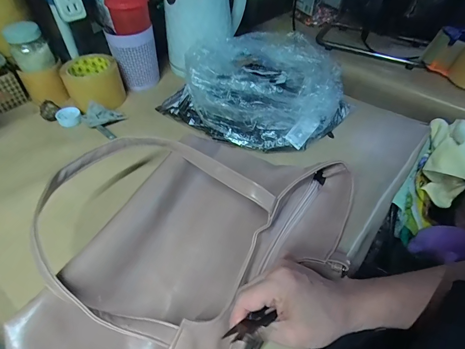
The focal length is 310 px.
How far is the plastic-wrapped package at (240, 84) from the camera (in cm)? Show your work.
Opposite edges: (155, 108), (348, 113)
Real size ≈ 34.0 cm
Size in pixels = sqrt((348 - 155)^2 + (113 - 108)^2) = 193 px
Depth = focal length * real size / size in pixels = 310 * 34.0 / 193 = 54.6 cm
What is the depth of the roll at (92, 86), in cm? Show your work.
Opposite edges: (63, 83), (123, 83)
Real size ≈ 11.6 cm
Size in pixels = 123 - 63 = 60 px
Depth = focal length * real size / size in pixels = 310 * 11.6 / 60 = 59.9 cm
